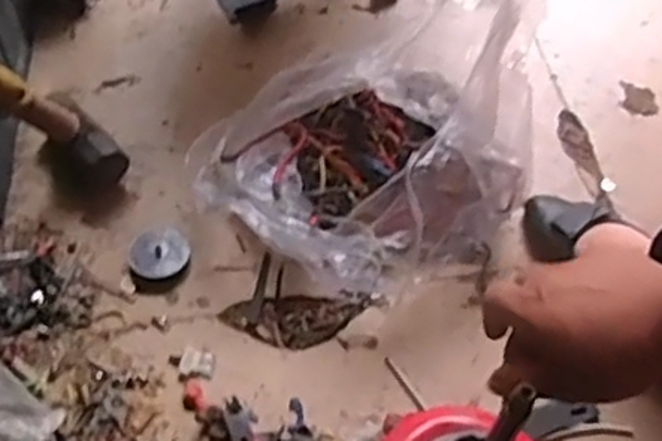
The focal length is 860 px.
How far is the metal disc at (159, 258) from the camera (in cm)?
81.6
